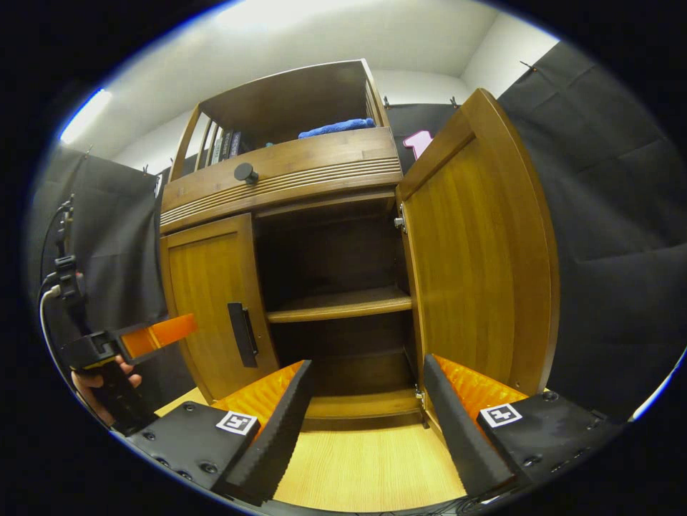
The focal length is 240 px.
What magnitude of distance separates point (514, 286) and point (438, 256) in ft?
0.460

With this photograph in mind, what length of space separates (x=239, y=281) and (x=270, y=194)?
195mm

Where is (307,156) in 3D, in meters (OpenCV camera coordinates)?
(-0.075, -0.228, 0.413)

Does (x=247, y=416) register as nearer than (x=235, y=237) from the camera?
Yes

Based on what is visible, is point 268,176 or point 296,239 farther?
point 296,239

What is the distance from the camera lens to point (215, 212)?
1.384 feet

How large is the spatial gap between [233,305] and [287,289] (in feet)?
1.398

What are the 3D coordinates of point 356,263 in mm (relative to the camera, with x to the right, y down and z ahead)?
(44, 20, 769)

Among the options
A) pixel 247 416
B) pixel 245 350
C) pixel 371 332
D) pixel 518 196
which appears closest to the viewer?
pixel 247 416

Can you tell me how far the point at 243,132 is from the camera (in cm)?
73.3

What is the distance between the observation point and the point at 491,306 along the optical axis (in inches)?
5.92

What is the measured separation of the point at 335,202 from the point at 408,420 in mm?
616

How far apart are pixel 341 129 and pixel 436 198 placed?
34.1 centimetres

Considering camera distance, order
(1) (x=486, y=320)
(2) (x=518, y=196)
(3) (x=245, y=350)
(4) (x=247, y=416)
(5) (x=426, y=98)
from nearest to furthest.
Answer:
(4) (x=247, y=416) < (2) (x=518, y=196) < (1) (x=486, y=320) < (3) (x=245, y=350) < (5) (x=426, y=98)

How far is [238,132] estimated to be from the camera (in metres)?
0.715

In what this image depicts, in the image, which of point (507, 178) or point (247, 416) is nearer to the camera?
point (247, 416)

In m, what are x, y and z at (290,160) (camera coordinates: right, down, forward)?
(-0.109, -0.221, 0.417)

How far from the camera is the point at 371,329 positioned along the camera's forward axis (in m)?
0.769

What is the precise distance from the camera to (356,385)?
0.567 m

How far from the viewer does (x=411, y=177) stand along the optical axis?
29.5cm

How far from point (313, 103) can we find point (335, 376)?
1.067 meters

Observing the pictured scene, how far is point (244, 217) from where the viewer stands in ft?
1.349

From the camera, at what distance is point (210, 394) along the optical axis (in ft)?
1.390
